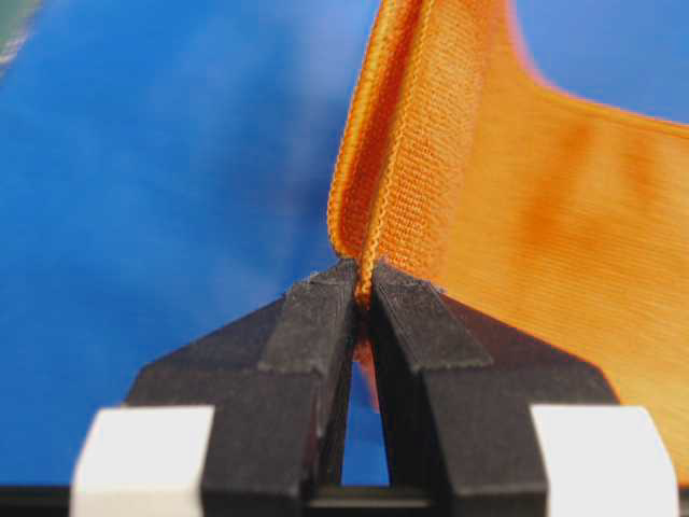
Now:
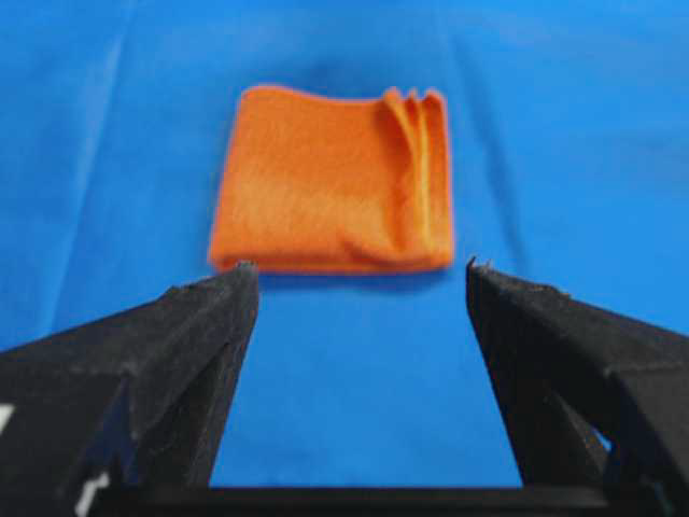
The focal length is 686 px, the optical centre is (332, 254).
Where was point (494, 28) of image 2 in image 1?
out of view
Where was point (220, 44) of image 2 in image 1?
out of view
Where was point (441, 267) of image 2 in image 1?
out of view
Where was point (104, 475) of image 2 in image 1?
on the gripper
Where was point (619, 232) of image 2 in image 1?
out of view
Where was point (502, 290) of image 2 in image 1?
on the gripper
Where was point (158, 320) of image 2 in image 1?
on the gripper
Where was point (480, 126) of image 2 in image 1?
out of view
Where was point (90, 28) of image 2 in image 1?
out of view
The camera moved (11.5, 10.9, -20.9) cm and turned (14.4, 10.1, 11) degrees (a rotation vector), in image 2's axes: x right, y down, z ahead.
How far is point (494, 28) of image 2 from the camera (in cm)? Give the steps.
Match in image 1: out of view, so can't triangulate
Depth by eye ≈ 54.8 cm
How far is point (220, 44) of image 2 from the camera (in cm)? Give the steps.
Match in image 1: out of view, so can't triangulate
Depth by eye ≈ 55.6 cm
